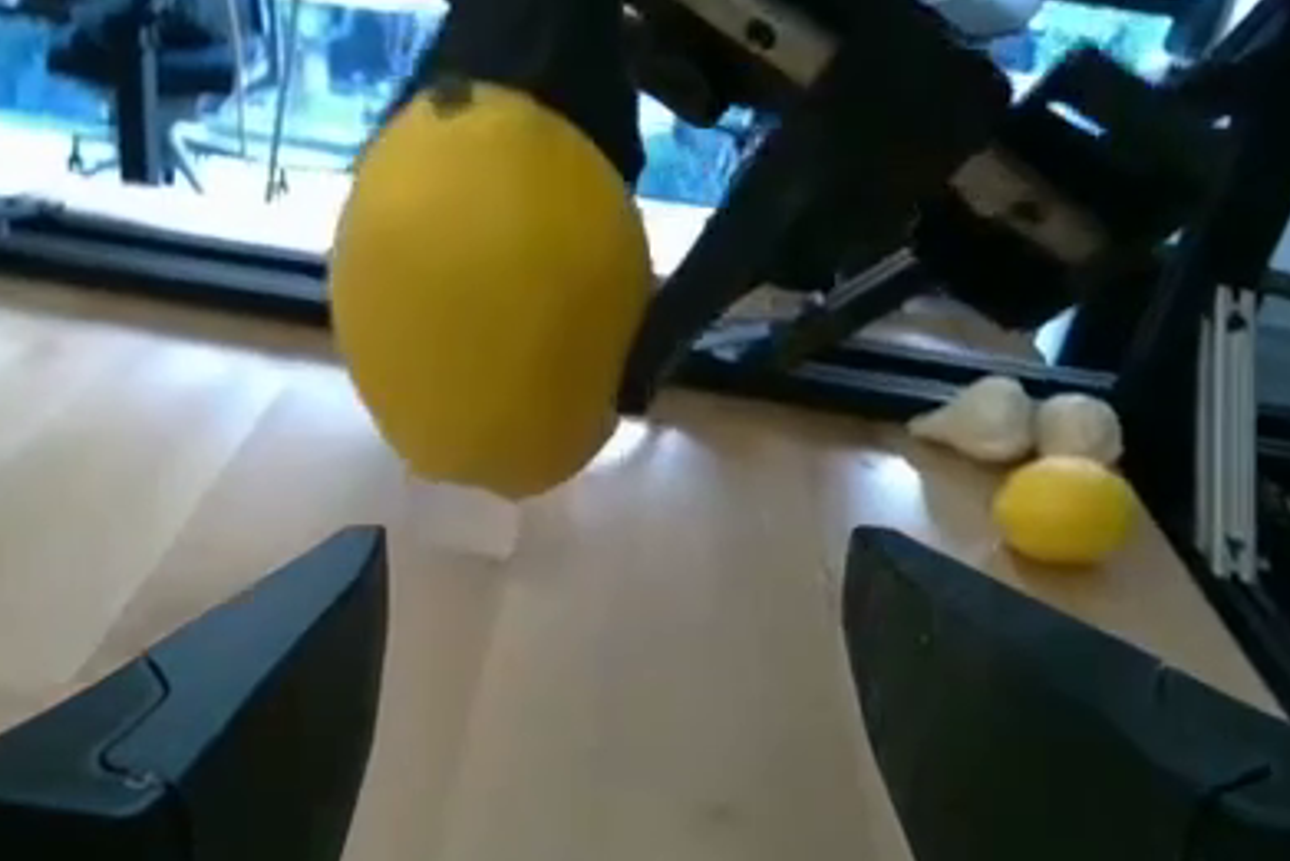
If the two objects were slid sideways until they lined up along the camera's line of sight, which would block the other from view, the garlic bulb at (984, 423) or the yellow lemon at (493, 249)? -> The yellow lemon
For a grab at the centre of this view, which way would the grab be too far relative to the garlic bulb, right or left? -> Left
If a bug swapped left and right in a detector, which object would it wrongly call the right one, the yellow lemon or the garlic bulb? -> The yellow lemon
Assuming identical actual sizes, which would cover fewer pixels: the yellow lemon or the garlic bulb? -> The garlic bulb
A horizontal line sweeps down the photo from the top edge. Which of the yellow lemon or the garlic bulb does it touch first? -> The yellow lemon
